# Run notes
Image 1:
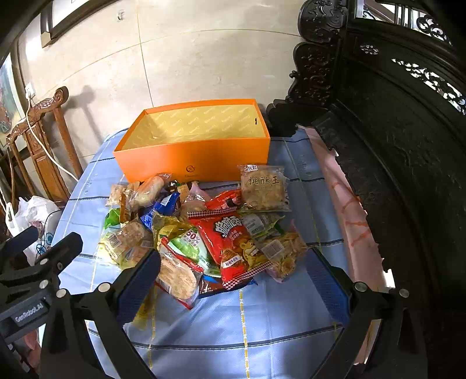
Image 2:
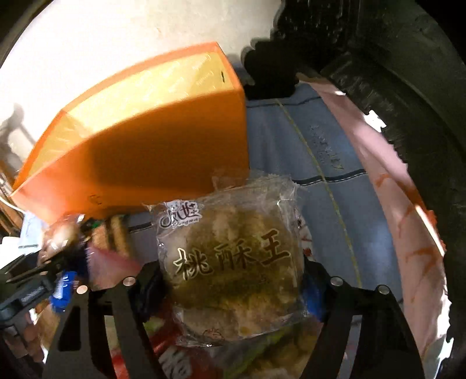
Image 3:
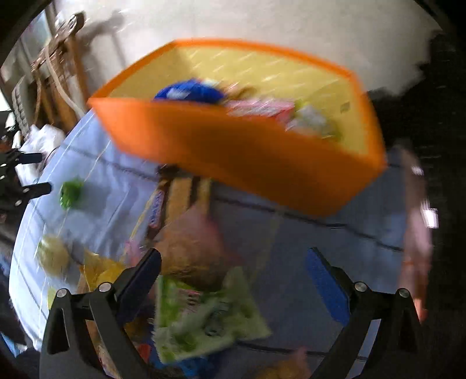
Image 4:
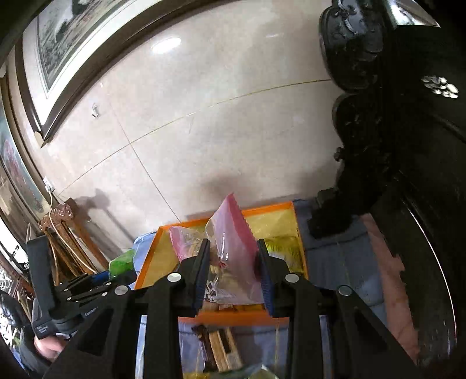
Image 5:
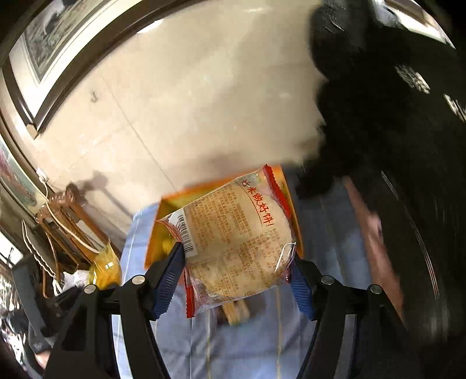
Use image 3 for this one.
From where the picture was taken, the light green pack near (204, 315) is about 13 centimetres away.
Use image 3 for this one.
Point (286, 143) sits 13 centimetres from the camera.
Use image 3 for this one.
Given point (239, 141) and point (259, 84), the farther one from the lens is point (259, 84).
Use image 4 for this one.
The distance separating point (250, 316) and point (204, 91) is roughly 40 centimetres.
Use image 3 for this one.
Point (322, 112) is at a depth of 27 centimetres.
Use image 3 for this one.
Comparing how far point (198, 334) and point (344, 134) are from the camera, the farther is point (344, 134).
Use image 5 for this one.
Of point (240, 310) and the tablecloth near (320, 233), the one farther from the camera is the tablecloth near (320, 233).
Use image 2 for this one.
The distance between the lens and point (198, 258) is 8 centimetres.
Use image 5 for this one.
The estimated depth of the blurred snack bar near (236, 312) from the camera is 30 centimetres.
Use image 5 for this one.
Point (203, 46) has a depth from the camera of 26 centimetres.
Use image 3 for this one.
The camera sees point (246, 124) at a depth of 12 centimetres.
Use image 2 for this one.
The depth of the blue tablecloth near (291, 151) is 22 centimetres.
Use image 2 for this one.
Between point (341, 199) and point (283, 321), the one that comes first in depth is point (283, 321).
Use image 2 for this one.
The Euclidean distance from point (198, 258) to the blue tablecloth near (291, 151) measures 19 centimetres.
